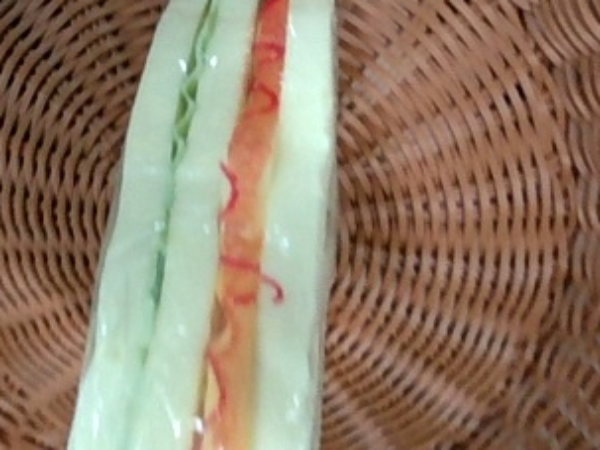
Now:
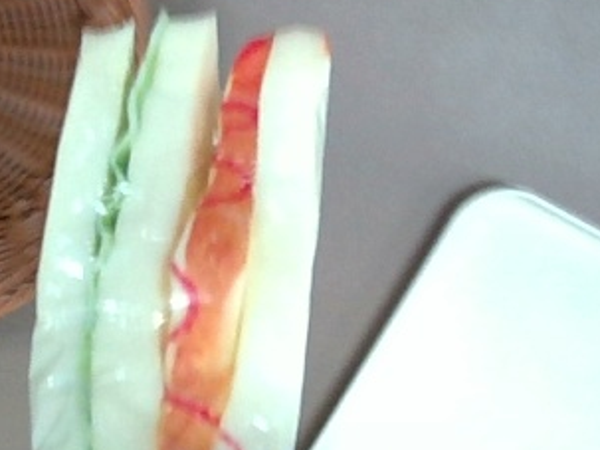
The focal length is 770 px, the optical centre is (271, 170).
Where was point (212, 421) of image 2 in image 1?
moved
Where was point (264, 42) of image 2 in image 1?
moved
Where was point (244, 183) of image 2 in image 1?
moved
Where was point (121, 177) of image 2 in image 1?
moved
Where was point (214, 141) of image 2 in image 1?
moved
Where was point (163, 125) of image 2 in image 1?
moved
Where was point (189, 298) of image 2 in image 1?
moved
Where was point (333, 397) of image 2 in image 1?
out of view
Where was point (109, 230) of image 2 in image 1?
moved
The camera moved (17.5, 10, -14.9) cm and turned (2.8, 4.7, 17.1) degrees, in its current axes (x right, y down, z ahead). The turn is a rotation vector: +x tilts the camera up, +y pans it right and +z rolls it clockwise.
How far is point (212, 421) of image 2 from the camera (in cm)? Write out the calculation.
Match in image 1: it moved, so can't triangulate
Depth ≈ 11.3 cm
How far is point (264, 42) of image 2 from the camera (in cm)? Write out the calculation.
Match in image 1: it moved, so can't triangulate
Depth ≈ 13.7 cm
